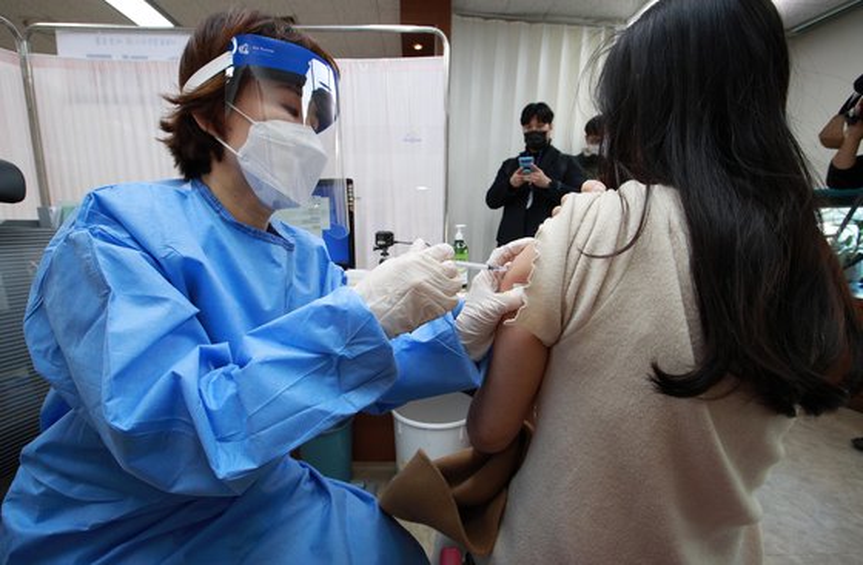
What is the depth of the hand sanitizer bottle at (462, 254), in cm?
209.0
